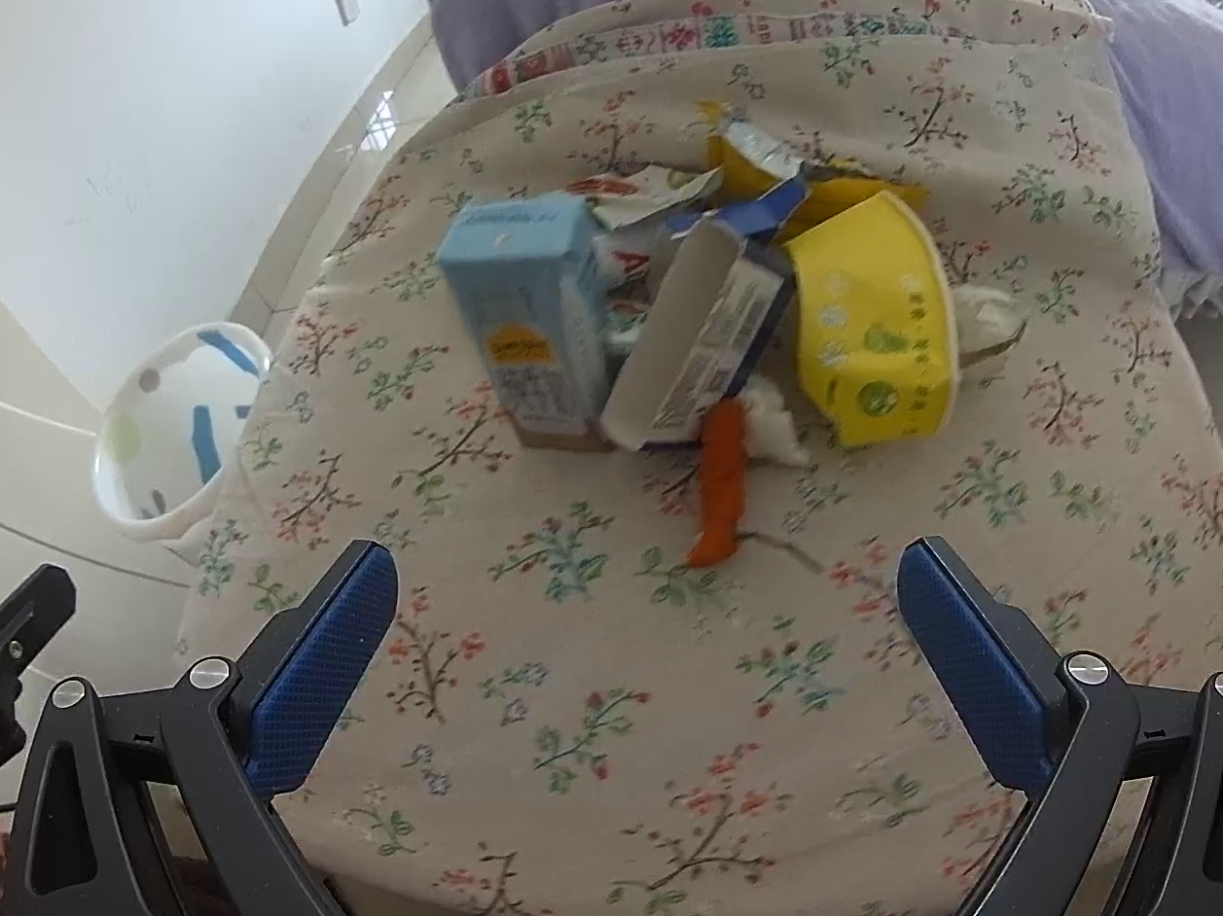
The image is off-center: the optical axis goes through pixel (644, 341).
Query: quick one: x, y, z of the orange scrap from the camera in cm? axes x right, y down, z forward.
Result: (2.9, 4.0, 24.7)
